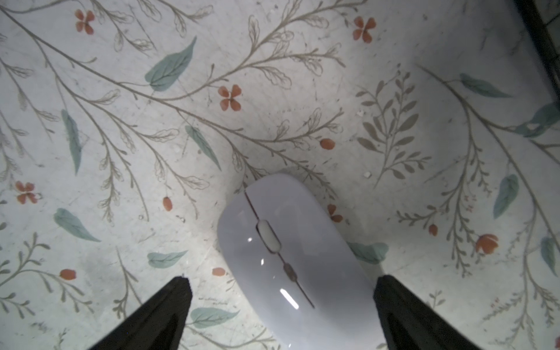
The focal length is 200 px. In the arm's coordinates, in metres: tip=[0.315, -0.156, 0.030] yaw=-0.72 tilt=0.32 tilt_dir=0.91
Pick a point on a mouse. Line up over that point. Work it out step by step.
Mouse: at (306, 286)
Going straight down, the gripper lands at: (280, 285)
Offset right in the picture ≈ 0.013 m
Offset up in the picture ≈ 0.002 m
Picture right, in the arm's axes = (cos(yaw), sin(yaw)) = (cos(-0.72), sin(-0.72)) = (0.752, -0.659)
Picture up, in the arm's axes = (-sin(yaw), cos(yaw)) = (0.659, 0.752)
Move = offset right * picture right + offset up * picture up = 0.013 * (0.752, -0.659) + 0.002 * (0.659, 0.752) = (0.011, -0.007) m
New position = tip + move = (0.315, -0.156) + (0.011, -0.007) = (0.326, -0.163) m
Distance to move = sqrt(0.011^2 + (-0.007)^2) = 0.013 m
Lined up already (within 0.02 m)? 0.013 < 0.02, so yes
